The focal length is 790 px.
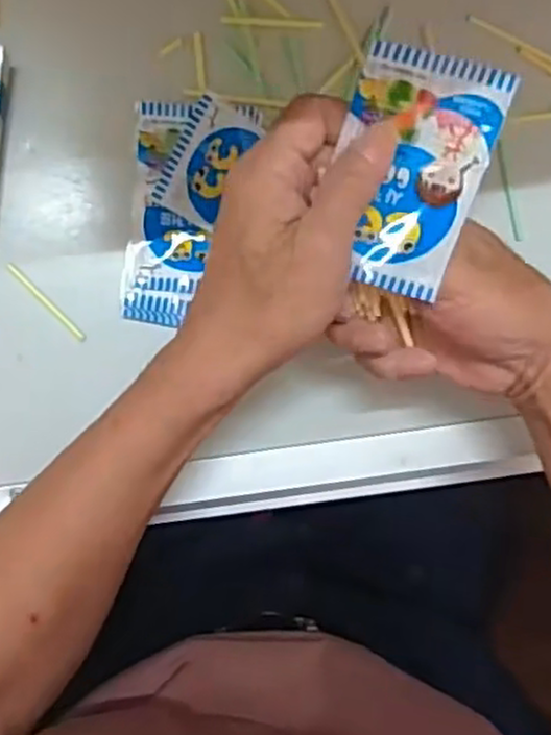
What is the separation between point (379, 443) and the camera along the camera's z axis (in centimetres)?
45.6

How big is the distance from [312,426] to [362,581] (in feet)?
0.470

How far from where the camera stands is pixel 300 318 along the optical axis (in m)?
0.331

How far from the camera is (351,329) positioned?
373 mm

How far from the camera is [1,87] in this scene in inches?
16.76

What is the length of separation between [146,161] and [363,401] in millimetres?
184

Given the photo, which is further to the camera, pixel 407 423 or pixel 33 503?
pixel 407 423

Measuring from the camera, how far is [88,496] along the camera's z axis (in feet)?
1.125

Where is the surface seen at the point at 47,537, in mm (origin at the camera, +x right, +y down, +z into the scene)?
(-100, 75, 344)

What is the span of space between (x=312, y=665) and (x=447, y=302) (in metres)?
0.191

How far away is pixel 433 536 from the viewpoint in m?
0.547

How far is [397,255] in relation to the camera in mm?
348

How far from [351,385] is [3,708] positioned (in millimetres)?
241

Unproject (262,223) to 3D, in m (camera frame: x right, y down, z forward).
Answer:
(-0.006, -0.060, 0.326)

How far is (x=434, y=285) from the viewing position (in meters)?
0.341

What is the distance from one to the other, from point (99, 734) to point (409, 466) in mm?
219

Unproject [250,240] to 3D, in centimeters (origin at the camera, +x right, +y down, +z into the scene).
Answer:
(-1.0, -5.3, 32.8)

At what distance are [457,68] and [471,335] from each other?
113 millimetres

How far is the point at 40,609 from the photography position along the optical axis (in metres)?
0.344

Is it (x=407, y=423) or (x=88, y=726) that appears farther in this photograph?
(x=407, y=423)

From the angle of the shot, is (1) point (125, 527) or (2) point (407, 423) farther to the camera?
(2) point (407, 423)
